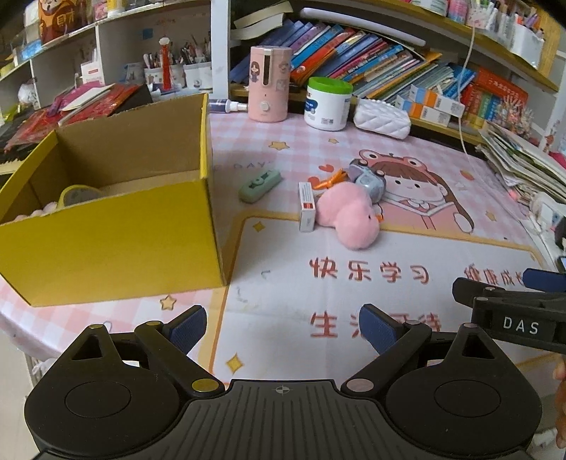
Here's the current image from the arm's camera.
Need to know the nearer one: the spot at [130, 425] or the spot at [75, 141]. The spot at [130, 425]
Where along the depth axis is the spot at [398, 219], counting from the camera? I need it in inches. 12.9 in
From where this photo was taken, how far away is the spot at [185, 259]? I need it in inches. 7.8 in
Camera distance of the spot at [64, 174]? I need it in inches. 10.9 in
From where this photo was taken, how far away is the spot at [410, 143]? I need it in inches. 20.5 in
